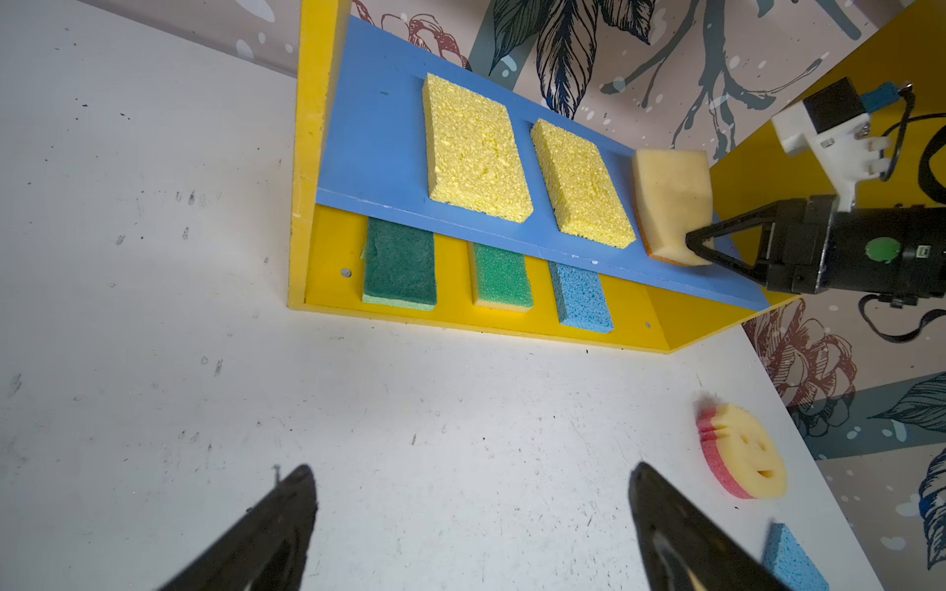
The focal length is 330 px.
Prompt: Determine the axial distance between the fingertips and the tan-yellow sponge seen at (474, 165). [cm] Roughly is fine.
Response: approx. 19 centimetres

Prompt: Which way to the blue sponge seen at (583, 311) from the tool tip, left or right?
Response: right

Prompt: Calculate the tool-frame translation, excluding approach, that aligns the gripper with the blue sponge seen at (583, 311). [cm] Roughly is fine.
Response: right: 14 centimetres, then down: 13 centimetres

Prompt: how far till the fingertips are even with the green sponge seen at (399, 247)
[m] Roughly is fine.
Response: approx. 0.25 metres

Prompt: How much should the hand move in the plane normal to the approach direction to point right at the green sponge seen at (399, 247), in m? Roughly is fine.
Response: left: 0.07 metres, then down: 0.03 metres

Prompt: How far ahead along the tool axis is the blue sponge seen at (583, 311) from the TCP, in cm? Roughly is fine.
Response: approx. 30 centimetres

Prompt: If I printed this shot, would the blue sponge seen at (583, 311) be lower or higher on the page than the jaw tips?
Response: higher

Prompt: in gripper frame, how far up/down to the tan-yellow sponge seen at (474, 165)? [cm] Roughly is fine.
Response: up: 5 centimetres

